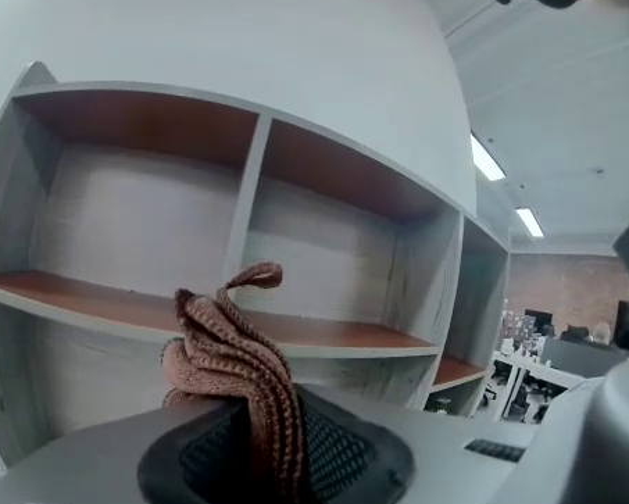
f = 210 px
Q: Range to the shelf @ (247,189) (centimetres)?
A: It's about 16.4 centimetres away.
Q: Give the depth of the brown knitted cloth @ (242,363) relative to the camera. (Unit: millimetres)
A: It's about 81 millimetres away.
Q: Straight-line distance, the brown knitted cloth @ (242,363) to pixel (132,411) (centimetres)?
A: It comes to 32.5 centimetres.
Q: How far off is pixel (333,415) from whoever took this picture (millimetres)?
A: Approximately 68 millimetres.
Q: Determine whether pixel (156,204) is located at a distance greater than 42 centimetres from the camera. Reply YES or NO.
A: NO.
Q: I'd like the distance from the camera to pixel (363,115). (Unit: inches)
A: I'd estimate 16.0 inches.
